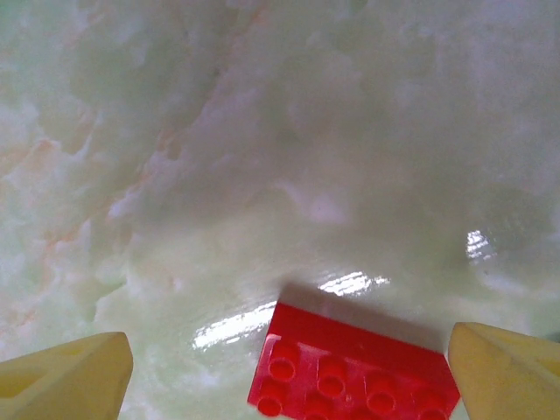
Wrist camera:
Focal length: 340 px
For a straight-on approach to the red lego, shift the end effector 1.2 cm to the right and 1.9 cm down.
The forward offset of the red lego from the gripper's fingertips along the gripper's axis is 0.7 cm.
